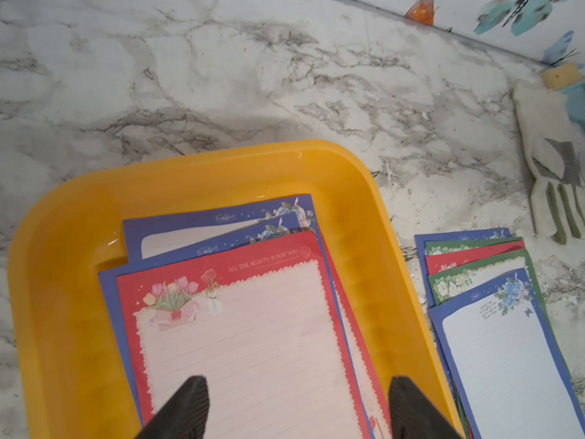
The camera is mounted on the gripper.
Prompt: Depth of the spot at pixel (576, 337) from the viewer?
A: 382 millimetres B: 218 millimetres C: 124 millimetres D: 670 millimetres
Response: A

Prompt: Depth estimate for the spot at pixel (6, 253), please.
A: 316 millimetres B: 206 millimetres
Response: B

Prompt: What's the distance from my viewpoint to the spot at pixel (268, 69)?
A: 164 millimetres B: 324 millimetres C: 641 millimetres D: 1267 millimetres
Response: B

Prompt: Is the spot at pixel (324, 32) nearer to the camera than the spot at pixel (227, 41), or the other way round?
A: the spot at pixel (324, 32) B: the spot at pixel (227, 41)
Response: B

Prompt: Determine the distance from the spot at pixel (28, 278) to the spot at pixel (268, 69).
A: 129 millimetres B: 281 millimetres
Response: B

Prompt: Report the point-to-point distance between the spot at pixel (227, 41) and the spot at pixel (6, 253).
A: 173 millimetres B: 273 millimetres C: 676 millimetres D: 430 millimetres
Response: B

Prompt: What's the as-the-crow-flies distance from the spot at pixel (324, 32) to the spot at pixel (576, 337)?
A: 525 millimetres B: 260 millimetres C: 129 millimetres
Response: A

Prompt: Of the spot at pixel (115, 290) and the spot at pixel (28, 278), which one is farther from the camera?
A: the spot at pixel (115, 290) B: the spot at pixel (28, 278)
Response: A

